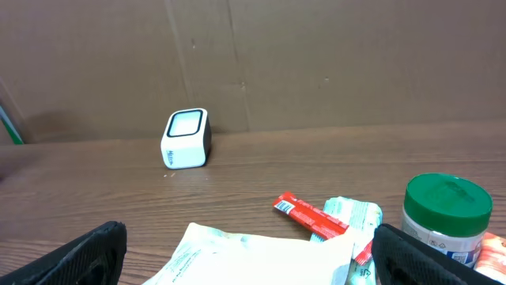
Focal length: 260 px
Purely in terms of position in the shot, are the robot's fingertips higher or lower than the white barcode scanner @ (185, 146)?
Lower.

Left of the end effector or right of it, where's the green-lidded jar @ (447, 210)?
Right.

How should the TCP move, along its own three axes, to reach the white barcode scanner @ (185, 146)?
Left by 0.134 metres, down by 0.150 metres and forward by 0.390 metres.

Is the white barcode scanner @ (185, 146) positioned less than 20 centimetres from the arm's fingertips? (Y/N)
N.

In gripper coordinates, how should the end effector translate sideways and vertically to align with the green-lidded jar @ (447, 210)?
Right by 0.159 metres and down by 0.066 metres.

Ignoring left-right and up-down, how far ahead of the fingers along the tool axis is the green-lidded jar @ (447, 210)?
0.094 metres.

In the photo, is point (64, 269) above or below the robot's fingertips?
Below.

